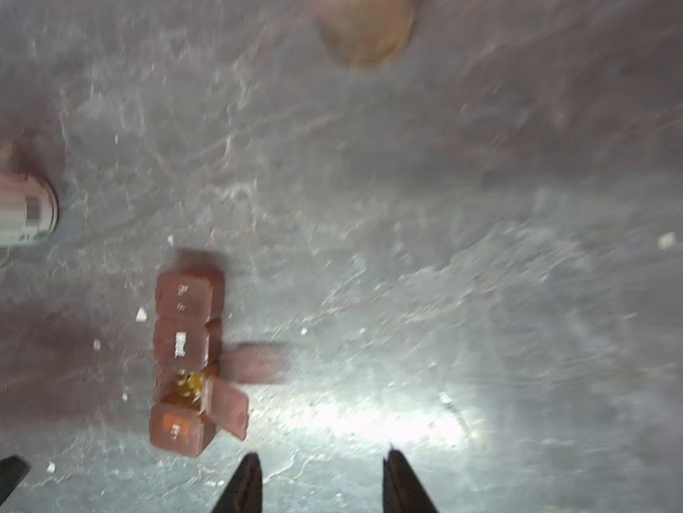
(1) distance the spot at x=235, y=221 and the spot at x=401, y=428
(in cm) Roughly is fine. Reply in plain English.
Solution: From the spot at x=235, y=221 to the spot at x=401, y=428 it is 17 cm.
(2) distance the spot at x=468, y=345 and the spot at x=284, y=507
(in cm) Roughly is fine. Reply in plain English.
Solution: From the spot at x=468, y=345 to the spot at x=284, y=507 it is 17 cm.
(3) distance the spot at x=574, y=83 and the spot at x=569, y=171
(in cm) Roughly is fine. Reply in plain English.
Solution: From the spot at x=574, y=83 to the spot at x=569, y=171 it is 4 cm.
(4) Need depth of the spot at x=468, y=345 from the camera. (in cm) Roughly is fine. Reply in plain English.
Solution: The distance between the lens and the spot at x=468, y=345 is 23 cm.
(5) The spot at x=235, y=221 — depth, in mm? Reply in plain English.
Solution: The depth of the spot at x=235, y=221 is 251 mm.
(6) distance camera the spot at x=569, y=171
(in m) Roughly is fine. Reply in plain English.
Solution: The distance from the camera to the spot at x=569, y=171 is 0.21 m.
